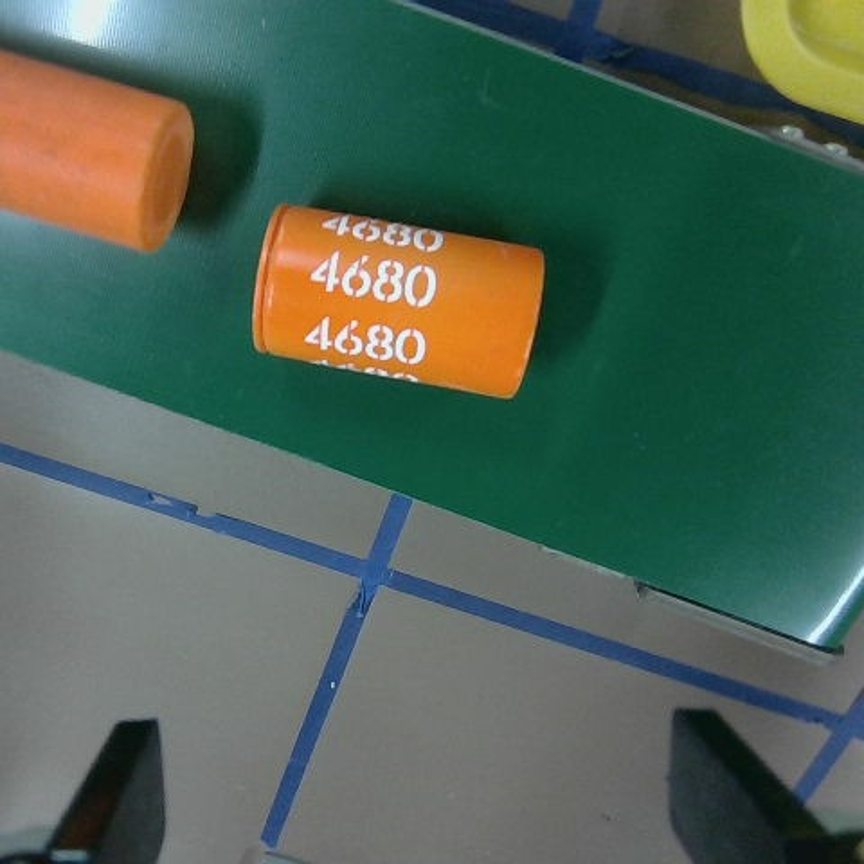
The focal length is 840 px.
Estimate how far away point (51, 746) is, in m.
0.45
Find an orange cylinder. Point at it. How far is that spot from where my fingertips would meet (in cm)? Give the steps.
Where the fingertips would meet: pixel (410, 733), depth ≈ 16.0 cm
Orange cylinder: pixel (47, 143), depth ≈ 24.3 cm
Ahead = object depth - fingertip depth = 24.3 - 16.0 = 8.3 cm
Right of the fingertips ≈ -9.9 cm
Down from the fingertips ≈ -14.2 cm
Distance = √(ahead² + right² + down²) = √(8.3² + (-9.9)² + (-14.2)²) = 19.2 cm
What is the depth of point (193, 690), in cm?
42.9
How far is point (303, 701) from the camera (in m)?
0.42
